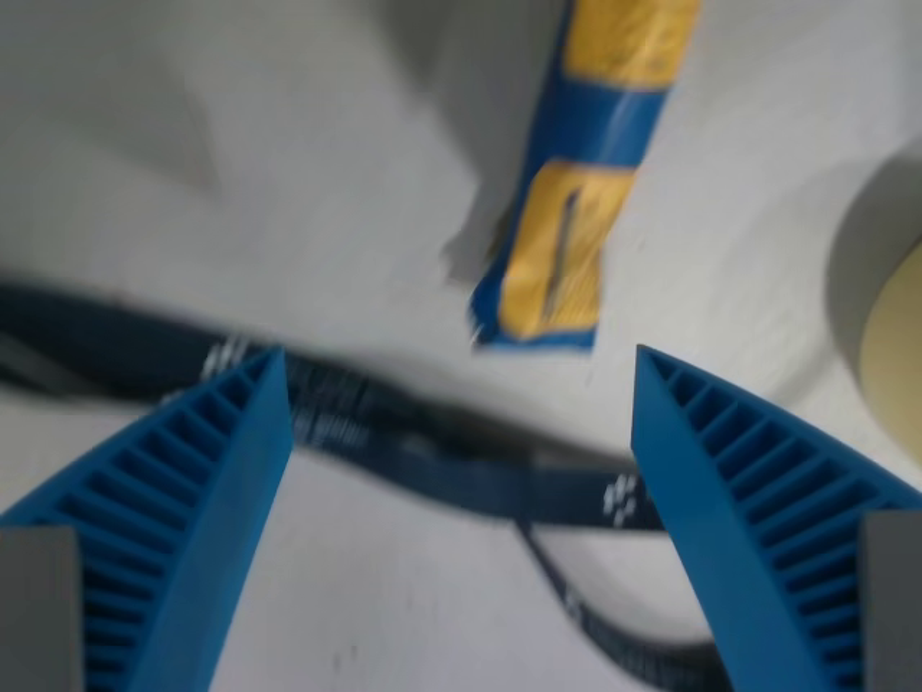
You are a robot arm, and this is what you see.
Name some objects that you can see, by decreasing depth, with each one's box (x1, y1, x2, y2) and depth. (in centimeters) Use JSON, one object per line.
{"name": "black lanyard", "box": [0, 283, 730, 692], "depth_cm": 27.1}
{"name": "blue and yellow packet", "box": [471, 0, 700, 349], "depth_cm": 21.6}

